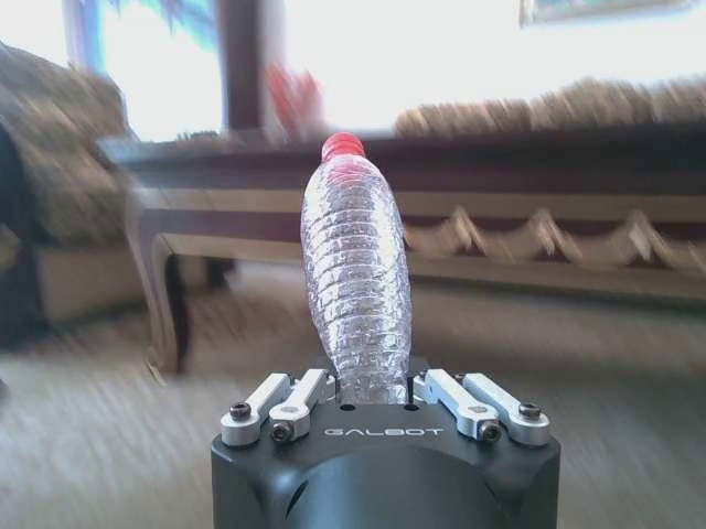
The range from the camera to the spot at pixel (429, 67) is 219 cm.
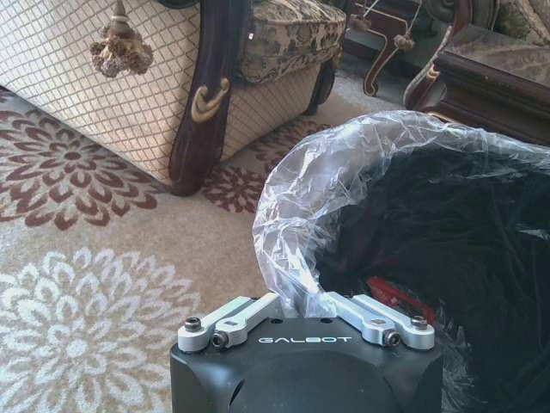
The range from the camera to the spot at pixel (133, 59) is 50 cm.
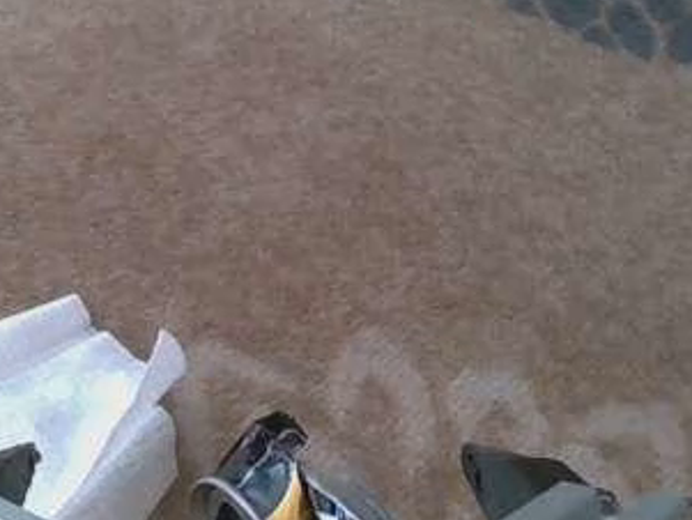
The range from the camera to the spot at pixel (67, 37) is 41 cm.
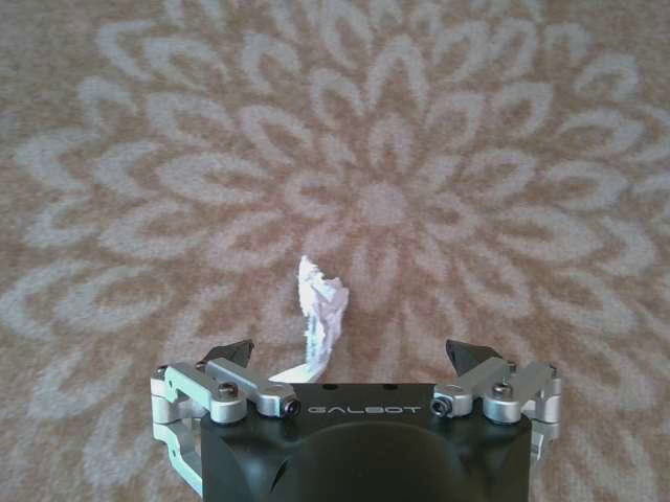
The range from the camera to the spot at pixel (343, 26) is 30 cm.
